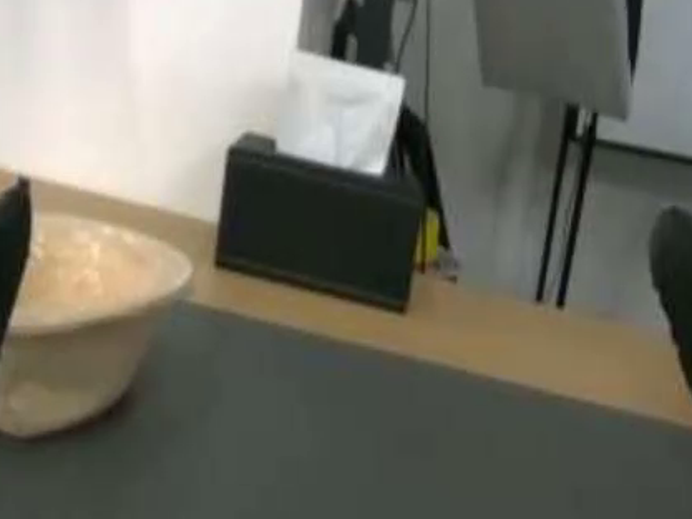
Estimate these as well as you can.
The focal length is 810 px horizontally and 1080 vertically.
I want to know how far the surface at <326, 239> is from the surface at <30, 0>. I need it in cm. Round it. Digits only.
45
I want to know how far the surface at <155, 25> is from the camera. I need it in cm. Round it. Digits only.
95
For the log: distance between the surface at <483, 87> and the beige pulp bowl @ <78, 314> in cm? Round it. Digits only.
285
